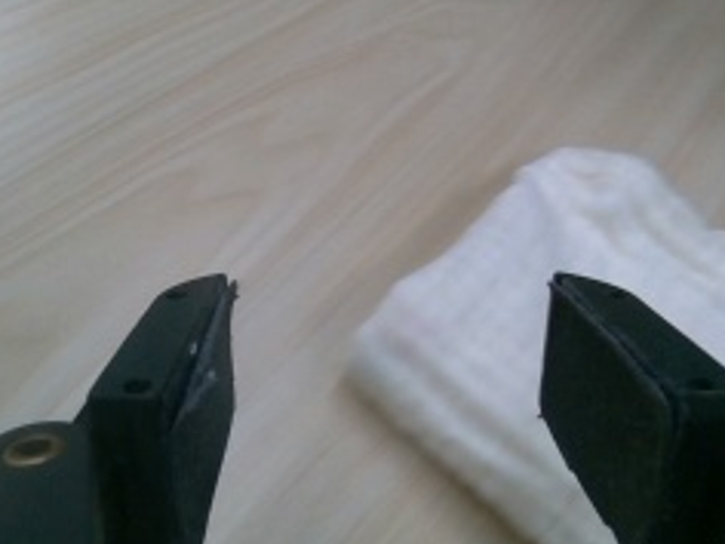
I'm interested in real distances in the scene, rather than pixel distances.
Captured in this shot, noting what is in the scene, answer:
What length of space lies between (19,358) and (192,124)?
10.1 centimetres

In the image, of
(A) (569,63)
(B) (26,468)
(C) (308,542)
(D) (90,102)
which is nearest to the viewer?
(B) (26,468)

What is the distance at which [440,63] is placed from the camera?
28.8cm

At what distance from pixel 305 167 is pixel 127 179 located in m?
0.061

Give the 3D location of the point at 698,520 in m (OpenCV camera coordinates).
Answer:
(0.036, 0.027, 0.074)

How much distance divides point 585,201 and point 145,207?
0.486 feet

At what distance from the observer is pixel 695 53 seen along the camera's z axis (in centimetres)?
34.1

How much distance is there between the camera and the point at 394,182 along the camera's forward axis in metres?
0.242

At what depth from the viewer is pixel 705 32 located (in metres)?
0.356

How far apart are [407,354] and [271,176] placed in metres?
0.085

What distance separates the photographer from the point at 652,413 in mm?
74

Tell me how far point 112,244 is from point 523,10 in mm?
231

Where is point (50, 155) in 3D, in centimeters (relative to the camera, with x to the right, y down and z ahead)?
(-10.1, -3.8, 21.1)

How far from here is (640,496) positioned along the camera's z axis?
76 mm

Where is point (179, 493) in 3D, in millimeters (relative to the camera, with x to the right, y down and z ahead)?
(-19, 23, 69)

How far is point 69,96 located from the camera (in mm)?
226

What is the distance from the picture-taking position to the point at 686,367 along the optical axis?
77mm

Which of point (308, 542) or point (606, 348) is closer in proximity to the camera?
point (606, 348)

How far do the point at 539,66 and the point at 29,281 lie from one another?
0.231 m

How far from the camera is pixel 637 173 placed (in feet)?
0.829

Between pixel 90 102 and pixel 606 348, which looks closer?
pixel 606 348

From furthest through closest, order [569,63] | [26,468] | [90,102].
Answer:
[569,63], [90,102], [26,468]

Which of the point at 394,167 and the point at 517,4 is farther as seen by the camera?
the point at 517,4
